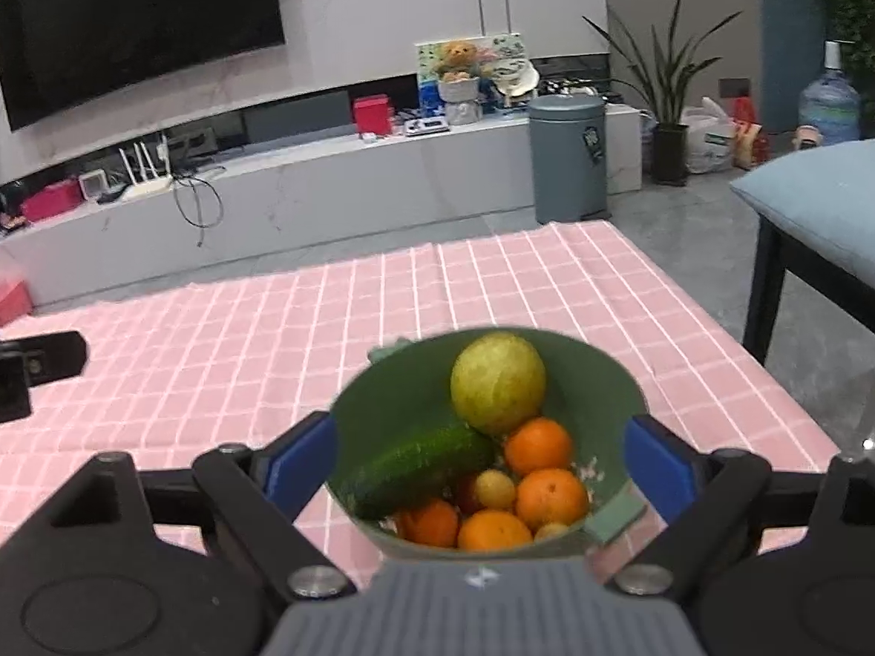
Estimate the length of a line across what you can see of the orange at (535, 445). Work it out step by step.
Physical size ≈ 4.5 cm
Edges: (504, 452), (571, 438)
Apparent size = √((571 - 504)² + (452 - 438)²) = 68 px
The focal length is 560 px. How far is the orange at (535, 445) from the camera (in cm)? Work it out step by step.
Depth = focal length × physical size / apparent size = 560 × 4.5 / 68 = 37.1 cm
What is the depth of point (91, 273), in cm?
170.4
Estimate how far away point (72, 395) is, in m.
0.50
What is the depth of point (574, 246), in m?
0.69
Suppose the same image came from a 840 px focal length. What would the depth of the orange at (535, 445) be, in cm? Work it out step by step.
Depth = focal length × physical size / apparent size = 840 × 4.5 / 68 = 55.6 cm
